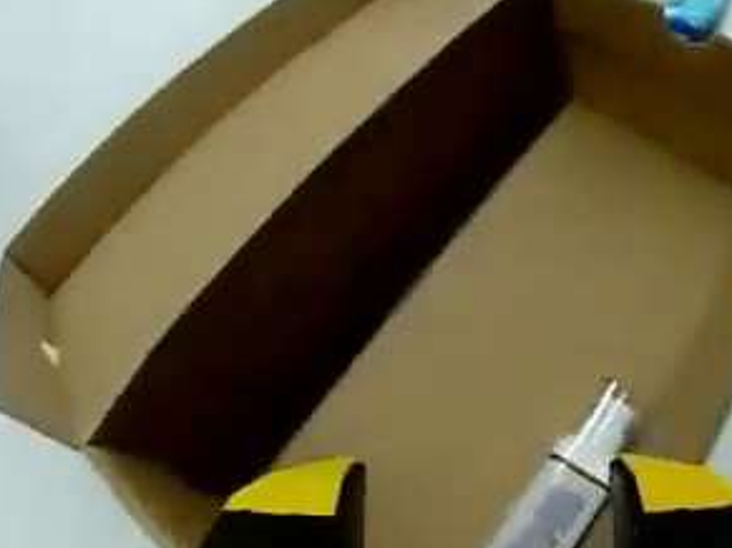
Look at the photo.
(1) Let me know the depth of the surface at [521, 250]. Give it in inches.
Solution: About 9.8 in
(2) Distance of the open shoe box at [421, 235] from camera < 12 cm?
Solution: No
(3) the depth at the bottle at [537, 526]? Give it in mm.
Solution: About 173 mm
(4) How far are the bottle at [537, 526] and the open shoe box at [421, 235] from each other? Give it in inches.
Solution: About 5.6 in
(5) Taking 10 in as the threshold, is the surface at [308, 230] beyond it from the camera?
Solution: No
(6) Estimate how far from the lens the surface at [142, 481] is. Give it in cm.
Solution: About 16.0 cm
